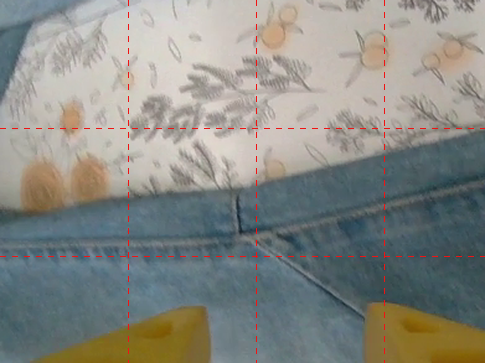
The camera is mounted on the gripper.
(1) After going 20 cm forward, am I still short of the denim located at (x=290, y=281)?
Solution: No.
